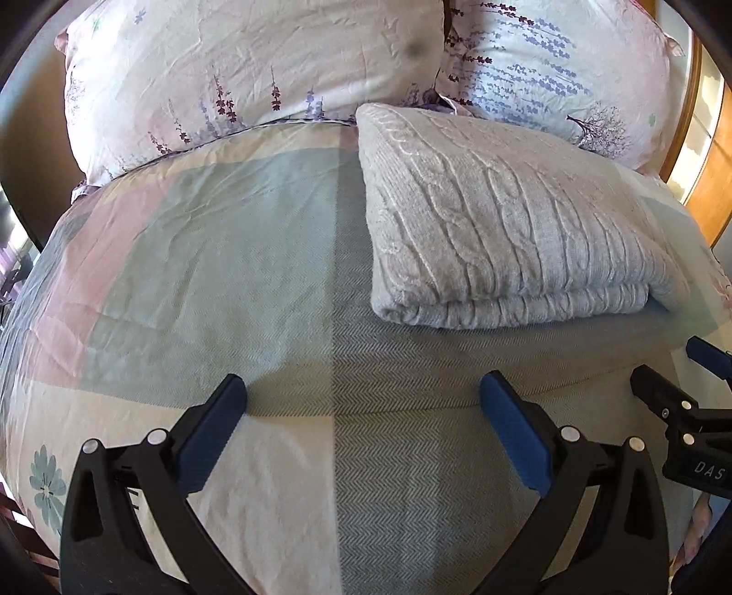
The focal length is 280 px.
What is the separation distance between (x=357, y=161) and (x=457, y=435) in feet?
0.679

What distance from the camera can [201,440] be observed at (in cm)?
6.9

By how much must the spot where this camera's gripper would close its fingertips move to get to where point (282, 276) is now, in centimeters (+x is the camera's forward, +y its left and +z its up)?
(1.0, 4.2, 4.7)

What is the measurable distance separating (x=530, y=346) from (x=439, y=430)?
0.061 m

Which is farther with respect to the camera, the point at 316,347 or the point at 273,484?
the point at 316,347

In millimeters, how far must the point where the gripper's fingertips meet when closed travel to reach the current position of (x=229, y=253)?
103

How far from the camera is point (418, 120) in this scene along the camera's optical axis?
0.140m

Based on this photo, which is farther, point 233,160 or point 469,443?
point 233,160

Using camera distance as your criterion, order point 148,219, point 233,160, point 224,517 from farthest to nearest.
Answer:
point 233,160 → point 148,219 → point 224,517

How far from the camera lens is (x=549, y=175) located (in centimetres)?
10.7

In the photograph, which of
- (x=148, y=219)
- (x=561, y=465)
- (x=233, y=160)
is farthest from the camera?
(x=233, y=160)

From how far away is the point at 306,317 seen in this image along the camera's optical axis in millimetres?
126

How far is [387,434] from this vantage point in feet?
0.316

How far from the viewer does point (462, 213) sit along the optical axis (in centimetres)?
10.4

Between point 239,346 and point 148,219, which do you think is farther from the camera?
point 148,219

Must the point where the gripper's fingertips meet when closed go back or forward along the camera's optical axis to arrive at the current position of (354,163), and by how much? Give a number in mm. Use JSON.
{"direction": "forward", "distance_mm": 80}

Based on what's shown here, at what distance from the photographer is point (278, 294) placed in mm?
133

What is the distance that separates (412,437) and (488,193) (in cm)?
10.1

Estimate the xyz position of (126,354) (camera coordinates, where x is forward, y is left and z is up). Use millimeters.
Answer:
(109, 127, -28)

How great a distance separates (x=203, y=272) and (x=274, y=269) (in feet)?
0.149

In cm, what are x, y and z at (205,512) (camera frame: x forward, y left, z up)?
(7.4, 6.2, -8.3)

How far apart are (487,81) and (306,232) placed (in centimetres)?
31.1

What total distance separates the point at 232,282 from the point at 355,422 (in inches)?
3.75

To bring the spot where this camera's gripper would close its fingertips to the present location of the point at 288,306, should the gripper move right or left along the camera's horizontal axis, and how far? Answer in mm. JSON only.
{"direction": "left", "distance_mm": 35}

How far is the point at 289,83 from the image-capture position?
0.722 ft

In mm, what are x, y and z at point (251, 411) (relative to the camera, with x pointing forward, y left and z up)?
(101, 45, -44)

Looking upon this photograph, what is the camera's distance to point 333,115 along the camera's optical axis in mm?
265
